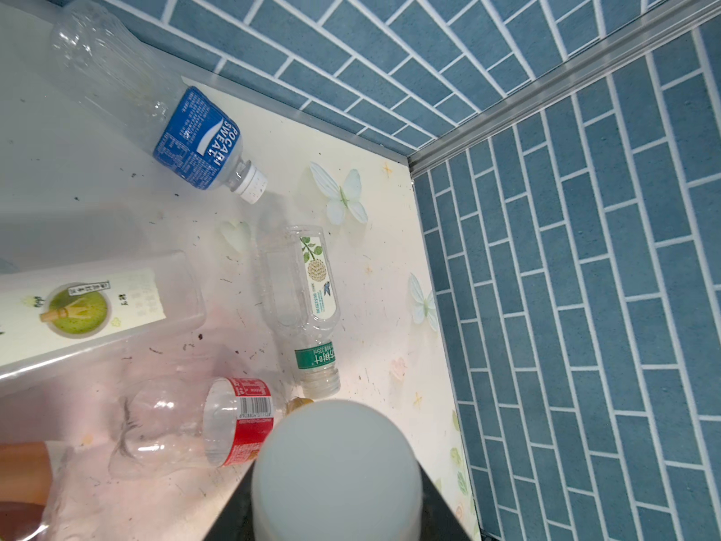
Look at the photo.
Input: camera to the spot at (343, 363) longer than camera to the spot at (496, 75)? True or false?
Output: false
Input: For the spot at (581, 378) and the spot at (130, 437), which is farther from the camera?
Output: spot at (581, 378)
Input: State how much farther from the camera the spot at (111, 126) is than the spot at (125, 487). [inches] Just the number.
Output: 2.0
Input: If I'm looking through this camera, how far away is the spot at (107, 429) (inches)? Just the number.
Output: 7.6
